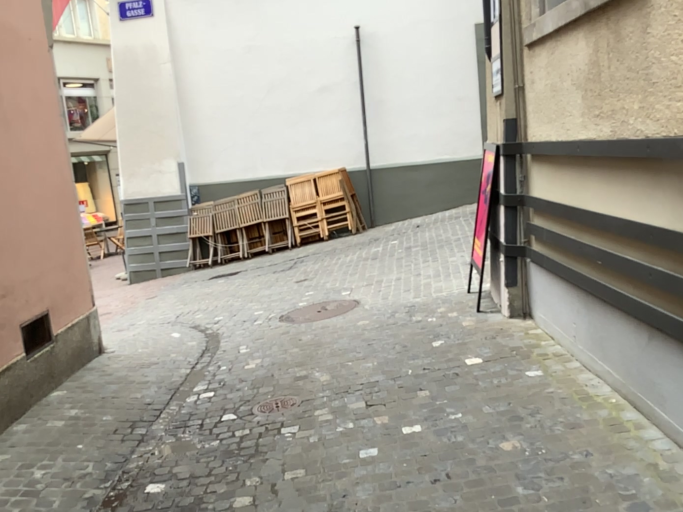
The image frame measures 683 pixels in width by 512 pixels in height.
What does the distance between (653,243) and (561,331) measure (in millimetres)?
1577

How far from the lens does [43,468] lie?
409 cm

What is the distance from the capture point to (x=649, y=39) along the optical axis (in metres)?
3.28

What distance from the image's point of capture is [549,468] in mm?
3275

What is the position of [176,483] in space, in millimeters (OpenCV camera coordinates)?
(-805, 1110, 3804)

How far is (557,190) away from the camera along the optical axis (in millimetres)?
4697

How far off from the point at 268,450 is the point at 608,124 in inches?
92.5

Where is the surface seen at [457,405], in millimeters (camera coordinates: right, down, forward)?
(620, 799, 4179)

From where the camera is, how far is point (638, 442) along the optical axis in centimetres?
338

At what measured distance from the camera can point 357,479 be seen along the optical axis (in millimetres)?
3518

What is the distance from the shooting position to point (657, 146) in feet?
10.5

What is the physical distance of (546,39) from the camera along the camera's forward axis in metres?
4.66

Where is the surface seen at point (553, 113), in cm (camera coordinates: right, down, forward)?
(124, -83, 462)

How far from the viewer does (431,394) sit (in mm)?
4418
